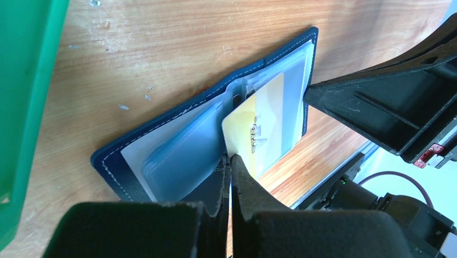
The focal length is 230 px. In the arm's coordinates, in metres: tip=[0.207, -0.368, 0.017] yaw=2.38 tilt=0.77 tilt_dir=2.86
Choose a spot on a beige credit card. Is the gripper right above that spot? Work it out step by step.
Beige credit card: at (253, 123)
Where the gripper would land: (218, 149)
Offset right in the picture: about 0.020 m
Offset up in the picture: about 0.019 m
Picture right, in the arm's axes = (cos(yaw), sin(yaw)) = (cos(2.38), sin(2.38)) = (-0.724, 0.690)
Picture up, in the arm's axes = (-sin(yaw), cos(yaw)) = (-0.690, -0.724)
Move = offset right * picture right + offset up * picture up = 0.020 * (-0.724, 0.690) + 0.019 * (-0.690, -0.724) = (-0.028, 0.000) m
New position = tip + move = (0.207, -0.368) + (-0.028, 0.000) = (0.179, -0.368) m
Distance to move = sqrt((-0.028)^2 + 0.000^2) = 0.028 m
Lined up (within 0.02 m)? 0.028 >= 0.02, so no
